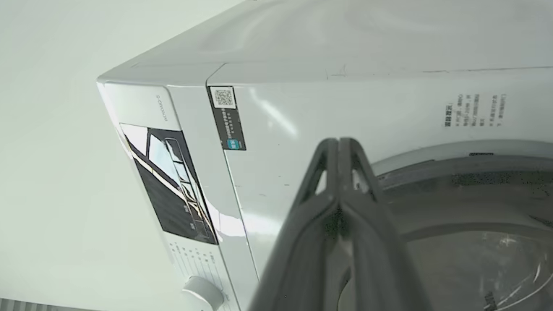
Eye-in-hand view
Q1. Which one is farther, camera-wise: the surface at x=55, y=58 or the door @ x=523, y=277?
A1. the surface at x=55, y=58

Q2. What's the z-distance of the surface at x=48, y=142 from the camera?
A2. 125.4 centimetres

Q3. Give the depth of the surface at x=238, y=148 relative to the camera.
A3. 36.1 centimetres

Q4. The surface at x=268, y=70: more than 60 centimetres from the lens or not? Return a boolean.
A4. false

